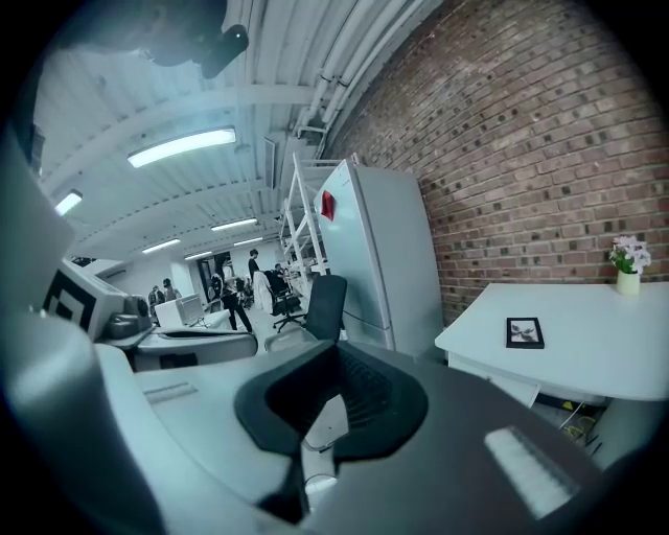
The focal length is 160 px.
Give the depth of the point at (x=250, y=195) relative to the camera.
about 3.185 m
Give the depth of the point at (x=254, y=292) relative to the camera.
about 2.471 m
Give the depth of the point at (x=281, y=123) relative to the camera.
about 1.561 m
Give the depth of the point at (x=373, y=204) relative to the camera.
about 0.719 m
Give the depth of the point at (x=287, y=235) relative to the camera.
about 3.517 m
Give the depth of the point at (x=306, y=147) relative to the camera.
about 1.771 m
